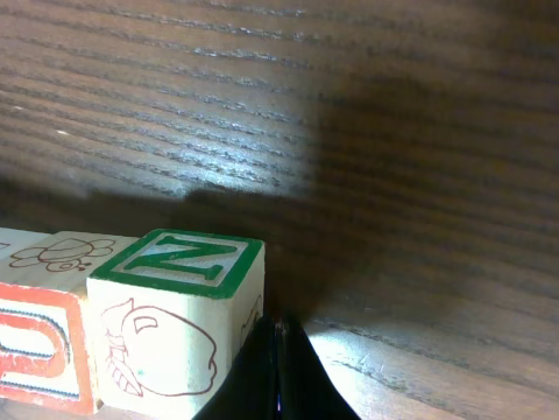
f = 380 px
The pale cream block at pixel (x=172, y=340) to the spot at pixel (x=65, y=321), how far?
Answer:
2.5 cm
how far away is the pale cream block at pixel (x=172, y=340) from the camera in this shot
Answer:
7.3 cm
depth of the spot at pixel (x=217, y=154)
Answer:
8.7 cm
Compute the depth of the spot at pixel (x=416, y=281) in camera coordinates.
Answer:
8.7 cm
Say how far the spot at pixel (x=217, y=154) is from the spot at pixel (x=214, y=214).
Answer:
1.5 cm
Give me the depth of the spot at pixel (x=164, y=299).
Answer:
7.1 cm
